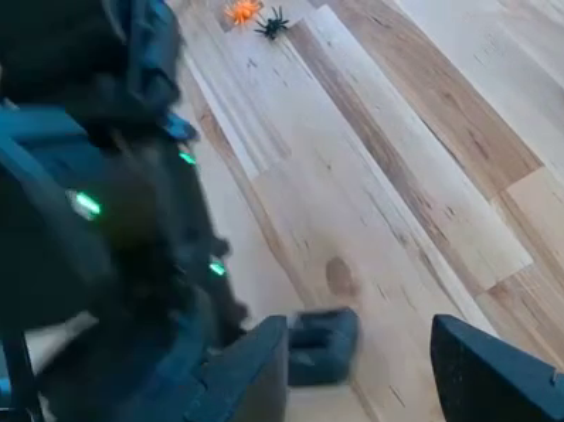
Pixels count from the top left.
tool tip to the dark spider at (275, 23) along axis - 35 centimeters
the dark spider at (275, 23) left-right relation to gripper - left
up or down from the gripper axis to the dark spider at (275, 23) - up
